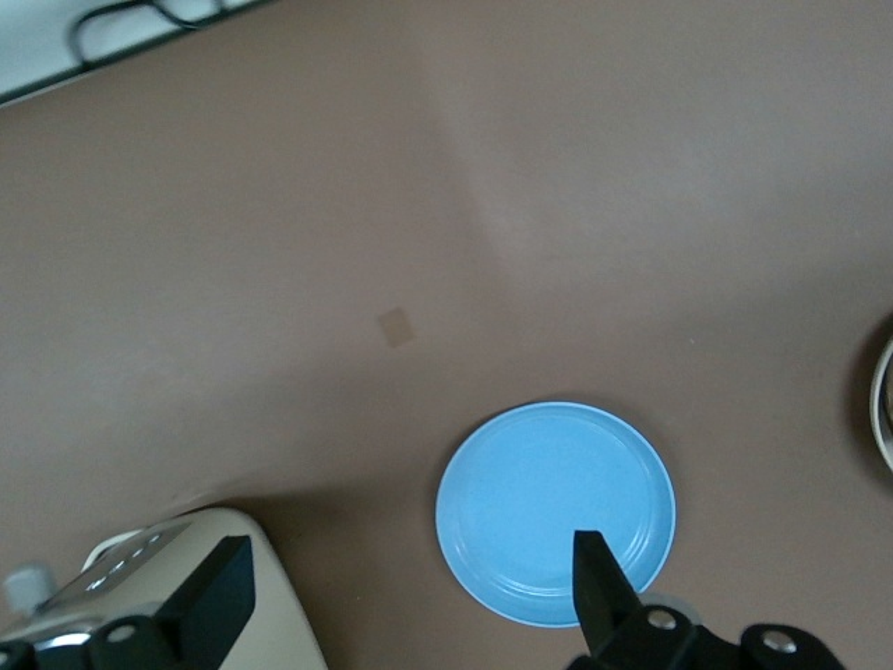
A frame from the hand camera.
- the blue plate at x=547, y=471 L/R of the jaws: right
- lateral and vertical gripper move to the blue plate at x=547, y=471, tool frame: right: 9.3 cm and down: 7.6 cm
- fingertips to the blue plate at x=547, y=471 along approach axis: 29.6 cm
